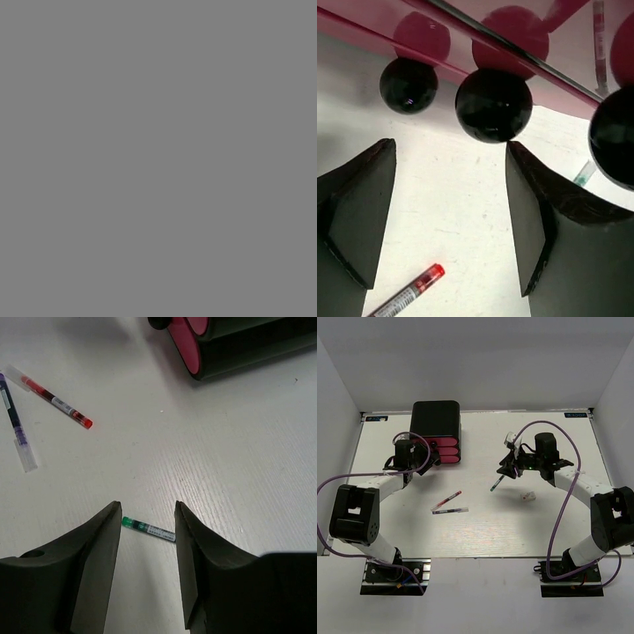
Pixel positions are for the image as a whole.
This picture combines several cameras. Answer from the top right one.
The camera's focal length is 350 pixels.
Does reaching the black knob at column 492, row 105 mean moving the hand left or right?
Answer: right
